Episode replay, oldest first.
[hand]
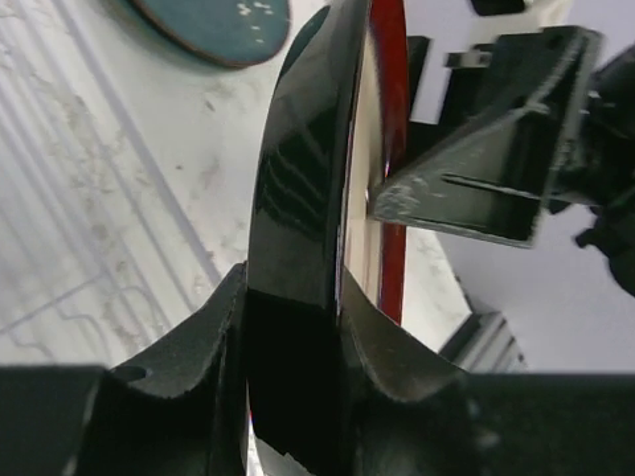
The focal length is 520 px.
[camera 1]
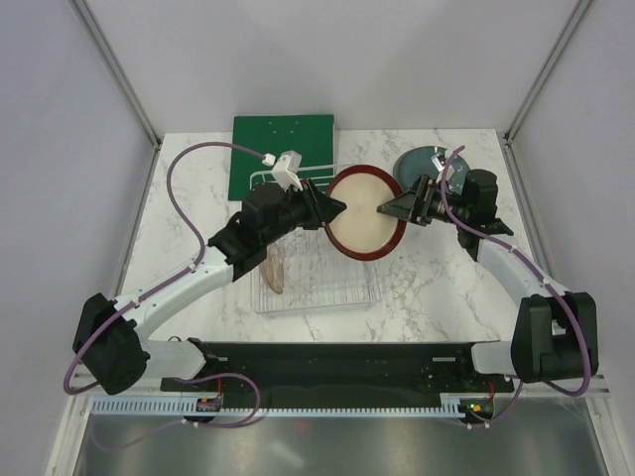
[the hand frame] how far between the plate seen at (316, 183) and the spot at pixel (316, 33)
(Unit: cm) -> 4.4 centimetres
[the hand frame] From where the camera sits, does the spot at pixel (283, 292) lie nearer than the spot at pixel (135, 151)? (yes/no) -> yes
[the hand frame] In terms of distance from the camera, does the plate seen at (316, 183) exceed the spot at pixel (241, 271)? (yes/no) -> no
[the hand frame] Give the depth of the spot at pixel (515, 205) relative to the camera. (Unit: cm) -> 24.4 centimetres
